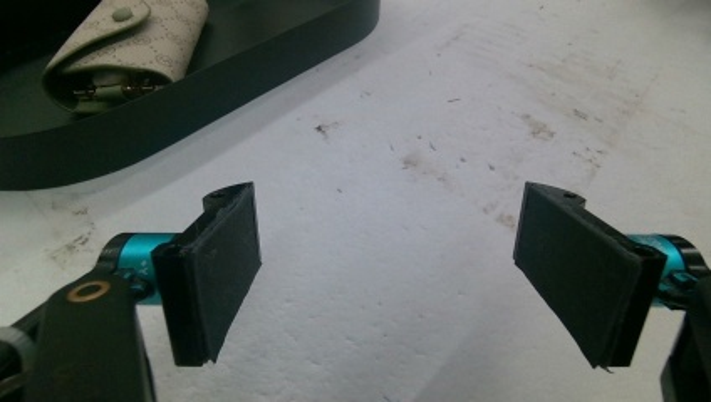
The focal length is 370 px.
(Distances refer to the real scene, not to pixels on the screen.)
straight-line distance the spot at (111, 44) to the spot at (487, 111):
20.4 centimetres
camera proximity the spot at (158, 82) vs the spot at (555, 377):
The spot at (555, 377)
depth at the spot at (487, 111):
20.6 centimetres
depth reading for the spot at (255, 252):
10.4 centimetres
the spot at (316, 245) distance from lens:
14.9 centimetres
